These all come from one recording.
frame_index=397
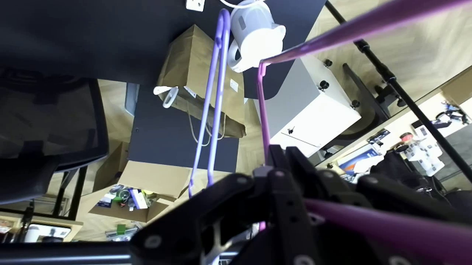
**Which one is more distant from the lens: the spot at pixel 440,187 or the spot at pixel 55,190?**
the spot at pixel 55,190

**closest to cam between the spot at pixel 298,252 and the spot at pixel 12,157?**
the spot at pixel 298,252

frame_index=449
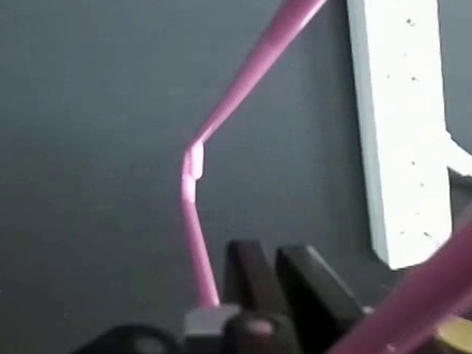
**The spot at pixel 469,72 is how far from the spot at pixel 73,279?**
roughly 35 cm

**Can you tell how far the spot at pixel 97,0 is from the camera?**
roughly 55 cm

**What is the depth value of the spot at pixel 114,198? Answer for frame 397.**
roughly 242 cm

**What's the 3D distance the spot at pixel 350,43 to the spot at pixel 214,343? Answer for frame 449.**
roughly 49 cm

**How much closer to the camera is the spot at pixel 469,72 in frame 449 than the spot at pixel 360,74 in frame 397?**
154 cm

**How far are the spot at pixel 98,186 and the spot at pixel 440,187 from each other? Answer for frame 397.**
roughly 264 cm

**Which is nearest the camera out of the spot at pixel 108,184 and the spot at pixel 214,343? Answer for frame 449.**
the spot at pixel 214,343

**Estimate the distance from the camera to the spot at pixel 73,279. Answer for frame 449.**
roughly 62 cm

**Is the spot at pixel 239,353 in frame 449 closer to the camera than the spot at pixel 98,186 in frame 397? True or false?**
true

